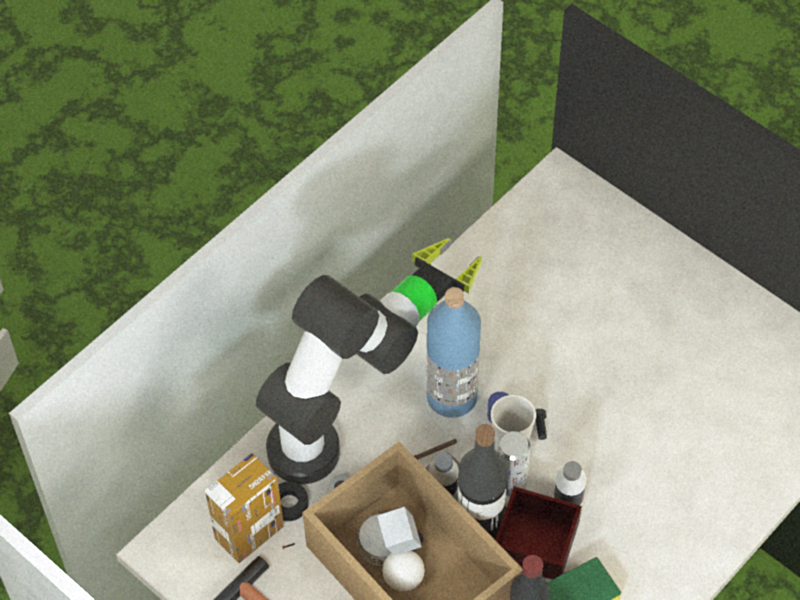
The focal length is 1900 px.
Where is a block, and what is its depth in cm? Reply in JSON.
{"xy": [399, 531], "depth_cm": 296.1}
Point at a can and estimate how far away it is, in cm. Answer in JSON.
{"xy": [515, 458], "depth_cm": 304.4}
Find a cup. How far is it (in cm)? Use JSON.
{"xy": [512, 416], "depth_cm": 317.7}
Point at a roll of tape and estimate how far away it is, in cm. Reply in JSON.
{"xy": [297, 493], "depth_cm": 313.9}
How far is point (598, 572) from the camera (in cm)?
303.5
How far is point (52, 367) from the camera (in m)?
4.295
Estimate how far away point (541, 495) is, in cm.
308.7
